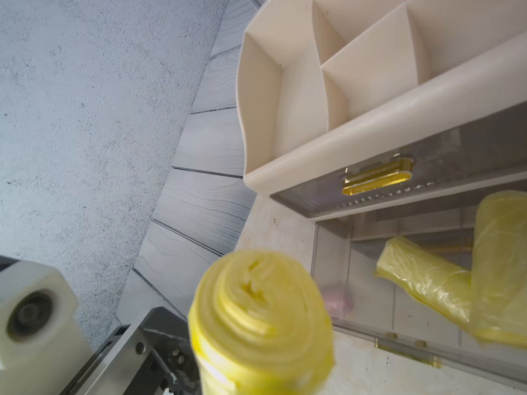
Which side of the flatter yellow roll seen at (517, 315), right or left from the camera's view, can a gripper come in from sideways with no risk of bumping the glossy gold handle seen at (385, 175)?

Right

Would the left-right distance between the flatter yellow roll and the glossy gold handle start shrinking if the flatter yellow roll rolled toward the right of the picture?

No

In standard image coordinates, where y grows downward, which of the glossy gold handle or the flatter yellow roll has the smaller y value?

The glossy gold handle

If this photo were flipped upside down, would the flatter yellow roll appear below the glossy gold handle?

No

